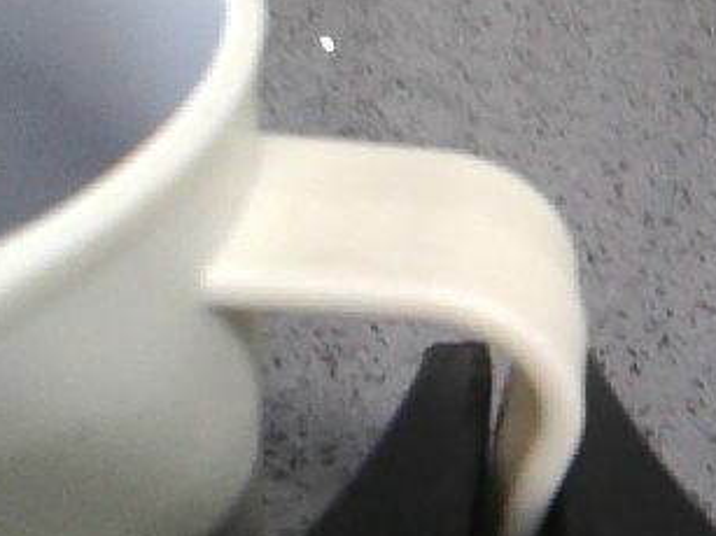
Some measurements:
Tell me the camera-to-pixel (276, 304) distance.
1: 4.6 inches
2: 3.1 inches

2

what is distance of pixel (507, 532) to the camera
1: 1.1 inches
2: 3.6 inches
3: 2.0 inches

2

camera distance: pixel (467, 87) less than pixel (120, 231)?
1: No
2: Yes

1

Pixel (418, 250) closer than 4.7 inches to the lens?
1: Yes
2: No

1

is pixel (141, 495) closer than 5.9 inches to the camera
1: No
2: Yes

2

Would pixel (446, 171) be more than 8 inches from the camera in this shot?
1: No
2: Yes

1

